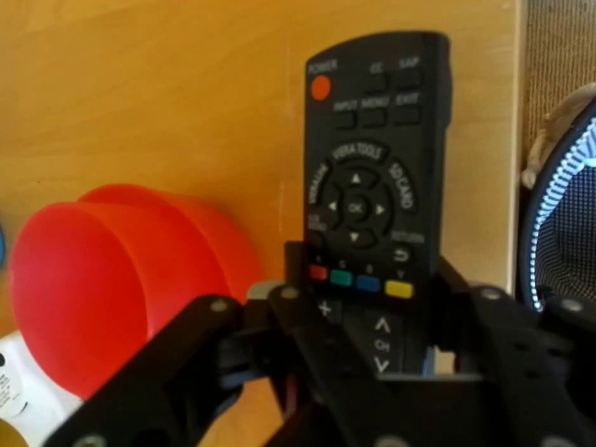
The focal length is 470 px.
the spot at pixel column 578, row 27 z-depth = 80.0 cm.
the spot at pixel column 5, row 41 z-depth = 29.3 cm.
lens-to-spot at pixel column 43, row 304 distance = 18.7 cm.
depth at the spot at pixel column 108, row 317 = 17.6 cm.
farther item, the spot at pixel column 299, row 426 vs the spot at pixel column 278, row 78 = The spot at pixel column 278, row 78.
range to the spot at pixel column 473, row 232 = 18.9 cm.
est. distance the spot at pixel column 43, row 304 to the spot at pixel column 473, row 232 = 17.8 cm.
